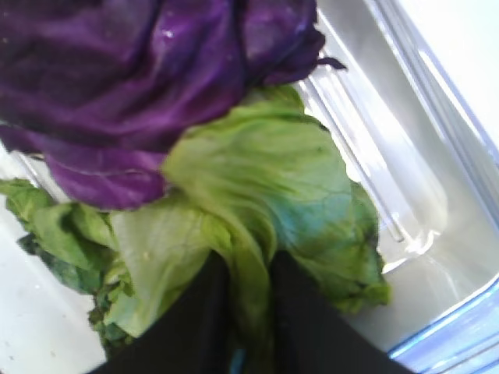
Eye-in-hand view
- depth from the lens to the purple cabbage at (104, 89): 96 mm
